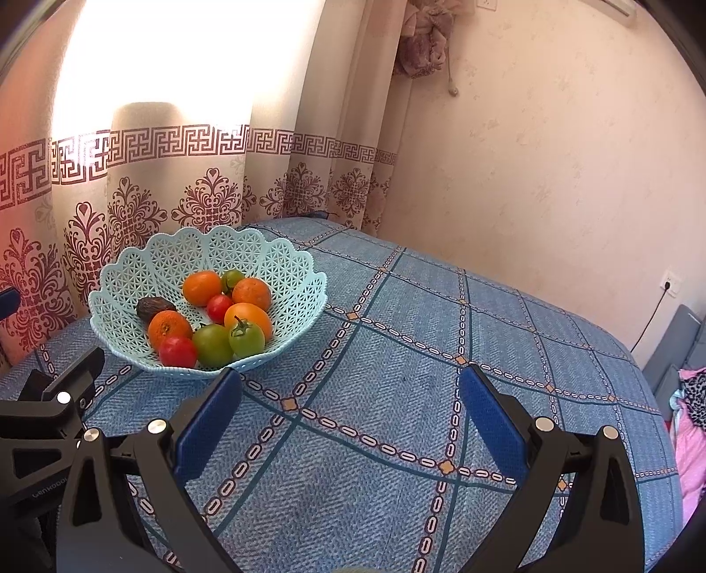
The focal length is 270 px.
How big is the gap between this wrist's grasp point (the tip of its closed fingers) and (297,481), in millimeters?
87

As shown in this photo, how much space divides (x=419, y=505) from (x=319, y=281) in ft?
0.665

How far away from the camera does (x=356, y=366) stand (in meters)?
0.234

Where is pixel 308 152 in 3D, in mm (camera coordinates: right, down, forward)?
(-96, -314, 557)

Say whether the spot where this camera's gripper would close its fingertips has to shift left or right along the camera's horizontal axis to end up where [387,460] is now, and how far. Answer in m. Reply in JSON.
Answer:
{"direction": "right", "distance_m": 0.024}

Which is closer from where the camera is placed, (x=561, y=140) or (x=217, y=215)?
(x=217, y=215)

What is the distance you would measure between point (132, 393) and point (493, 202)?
3.777 ft

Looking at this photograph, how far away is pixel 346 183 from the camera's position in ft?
2.417

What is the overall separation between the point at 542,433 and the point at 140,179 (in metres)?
0.473

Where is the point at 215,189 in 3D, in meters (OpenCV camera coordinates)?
(-0.207, -0.156, 0.362)

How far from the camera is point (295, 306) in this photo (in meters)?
0.253

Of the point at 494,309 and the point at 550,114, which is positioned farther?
the point at 550,114

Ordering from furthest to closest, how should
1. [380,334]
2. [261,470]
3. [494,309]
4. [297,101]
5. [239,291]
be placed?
[297,101]
[494,309]
[380,334]
[239,291]
[261,470]

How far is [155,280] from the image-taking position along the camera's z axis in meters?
0.235

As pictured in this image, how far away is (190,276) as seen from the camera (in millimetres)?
237

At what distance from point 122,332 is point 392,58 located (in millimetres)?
849

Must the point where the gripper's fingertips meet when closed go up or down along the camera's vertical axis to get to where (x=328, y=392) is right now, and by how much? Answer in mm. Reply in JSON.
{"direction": "down", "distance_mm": 43}

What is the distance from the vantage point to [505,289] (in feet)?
1.520

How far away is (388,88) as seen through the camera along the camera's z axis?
23.81 inches

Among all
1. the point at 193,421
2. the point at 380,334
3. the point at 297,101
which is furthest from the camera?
the point at 297,101

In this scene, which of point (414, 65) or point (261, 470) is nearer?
point (261, 470)

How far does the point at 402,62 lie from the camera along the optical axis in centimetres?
66.6

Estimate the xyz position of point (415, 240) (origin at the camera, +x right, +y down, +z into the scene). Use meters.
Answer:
(0.278, -0.213, 1.126)

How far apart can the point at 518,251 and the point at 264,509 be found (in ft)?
3.776

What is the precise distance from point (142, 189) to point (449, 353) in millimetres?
470

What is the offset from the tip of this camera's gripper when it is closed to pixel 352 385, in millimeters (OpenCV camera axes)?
(1, 41, 84)

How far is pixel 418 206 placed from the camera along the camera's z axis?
1.065 meters
